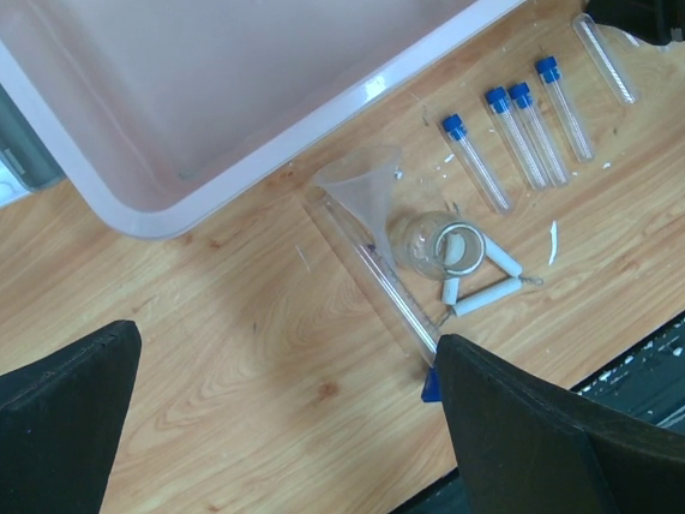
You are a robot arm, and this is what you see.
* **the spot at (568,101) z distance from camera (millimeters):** 412
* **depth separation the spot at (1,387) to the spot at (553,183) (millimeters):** 329
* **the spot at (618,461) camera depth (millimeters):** 70
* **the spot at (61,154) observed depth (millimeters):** 217
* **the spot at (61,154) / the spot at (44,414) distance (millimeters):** 165
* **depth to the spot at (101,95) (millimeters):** 325
